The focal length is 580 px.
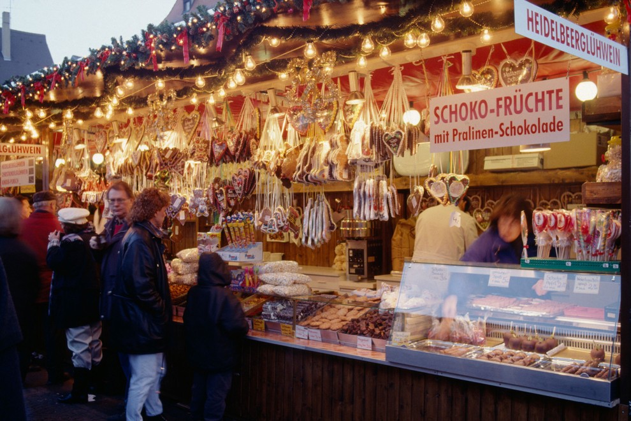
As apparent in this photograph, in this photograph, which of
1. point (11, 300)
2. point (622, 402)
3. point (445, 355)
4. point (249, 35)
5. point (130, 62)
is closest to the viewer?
point (11, 300)

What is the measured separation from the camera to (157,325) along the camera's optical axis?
4.24 meters

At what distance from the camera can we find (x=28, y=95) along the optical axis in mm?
6742

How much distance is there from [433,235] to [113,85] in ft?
11.9

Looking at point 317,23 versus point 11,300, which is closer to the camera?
point 11,300

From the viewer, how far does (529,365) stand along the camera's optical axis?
3.23 m

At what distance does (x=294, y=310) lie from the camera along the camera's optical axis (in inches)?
181

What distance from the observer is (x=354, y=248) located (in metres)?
8.26

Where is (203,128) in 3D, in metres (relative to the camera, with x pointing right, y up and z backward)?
(-1.17, 0.86, -6.12)

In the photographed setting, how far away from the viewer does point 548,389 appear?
307 cm

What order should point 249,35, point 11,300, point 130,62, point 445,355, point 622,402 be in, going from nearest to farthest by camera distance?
point 11,300, point 622,402, point 445,355, point 249,35, point 130,62

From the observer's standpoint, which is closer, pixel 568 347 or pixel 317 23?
pixel 568 347

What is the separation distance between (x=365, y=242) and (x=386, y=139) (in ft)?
12.9

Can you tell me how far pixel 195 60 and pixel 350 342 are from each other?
2735mm

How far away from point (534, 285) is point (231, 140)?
319 centimetres

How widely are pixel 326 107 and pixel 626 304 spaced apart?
2.68 metres

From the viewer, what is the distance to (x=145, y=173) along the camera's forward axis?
6723 millimetres

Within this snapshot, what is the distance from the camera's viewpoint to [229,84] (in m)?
5.45

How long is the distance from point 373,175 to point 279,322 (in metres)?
1.40

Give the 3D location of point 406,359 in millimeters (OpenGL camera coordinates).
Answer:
(567, -931, -3641)

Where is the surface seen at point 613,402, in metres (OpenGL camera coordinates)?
(1.50, -0.97, -2.94)

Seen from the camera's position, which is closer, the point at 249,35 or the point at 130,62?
the point at 249,35

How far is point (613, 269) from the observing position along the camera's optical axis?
319cm
